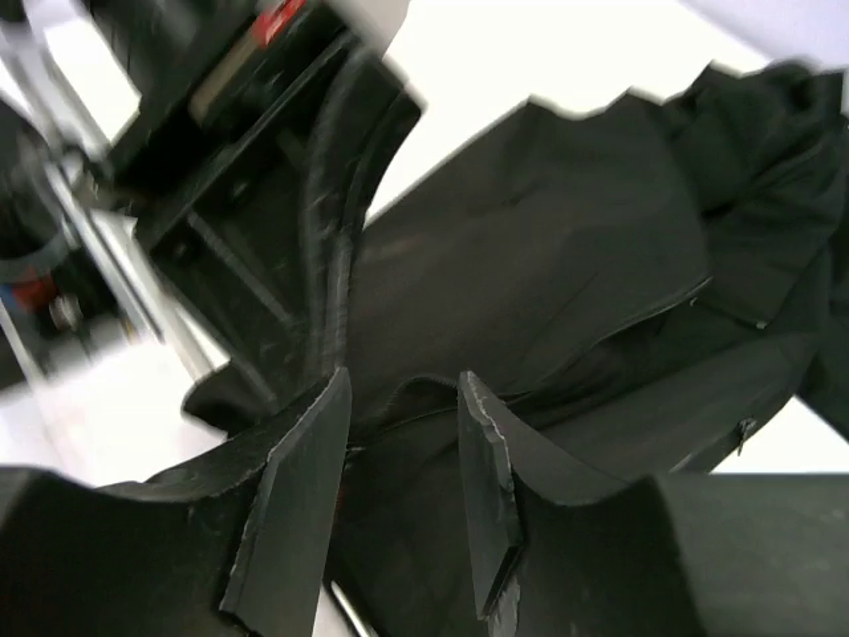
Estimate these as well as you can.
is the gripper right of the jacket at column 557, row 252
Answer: no
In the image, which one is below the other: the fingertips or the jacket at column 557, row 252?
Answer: the fingertips
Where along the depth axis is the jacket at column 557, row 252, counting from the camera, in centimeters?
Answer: 37.1 cm
